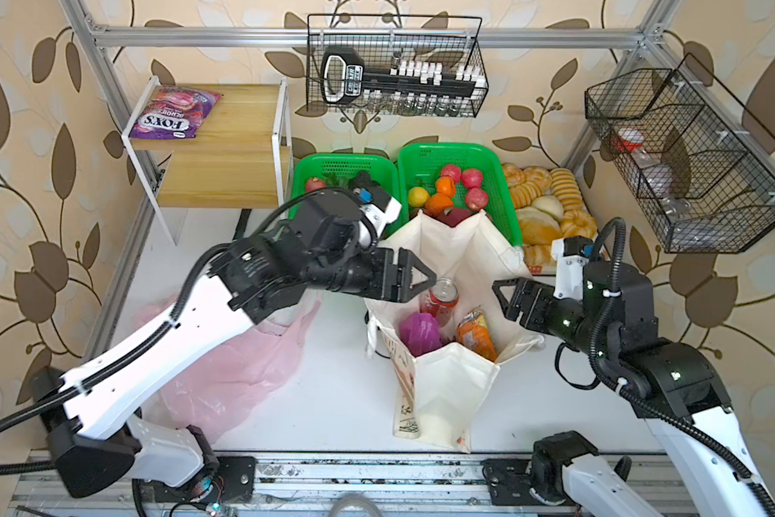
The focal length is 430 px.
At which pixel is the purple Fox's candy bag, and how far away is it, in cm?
(173, 112), 85.1 cm
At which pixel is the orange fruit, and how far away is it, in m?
(445, 185), 1.138 m
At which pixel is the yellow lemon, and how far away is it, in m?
(418, 196), 1.125 m
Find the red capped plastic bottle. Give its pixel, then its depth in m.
(629, 139), 0.818 m
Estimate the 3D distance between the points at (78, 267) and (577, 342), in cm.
94.4
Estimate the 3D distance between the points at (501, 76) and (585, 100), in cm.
20.5
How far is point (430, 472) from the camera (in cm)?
76.6
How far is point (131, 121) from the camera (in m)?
0.83
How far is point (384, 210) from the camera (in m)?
0.57
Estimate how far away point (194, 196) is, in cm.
96.2
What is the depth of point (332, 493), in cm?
74.2
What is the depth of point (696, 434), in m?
0.41
